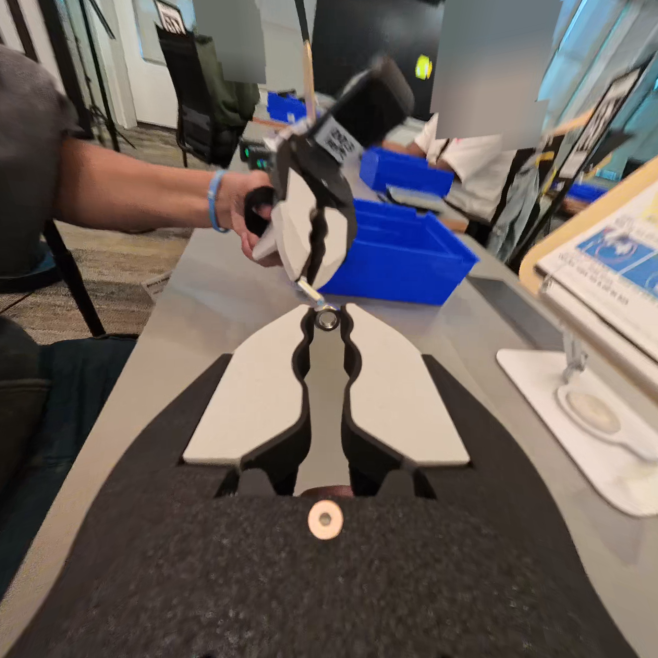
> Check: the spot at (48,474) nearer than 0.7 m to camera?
yes
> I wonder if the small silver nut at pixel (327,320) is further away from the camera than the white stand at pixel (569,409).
no
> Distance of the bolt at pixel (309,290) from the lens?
~18.1 cm
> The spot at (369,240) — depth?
~60.6 cm
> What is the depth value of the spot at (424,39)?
~297.7 cm
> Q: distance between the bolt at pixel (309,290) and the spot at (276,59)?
~508.9 cm
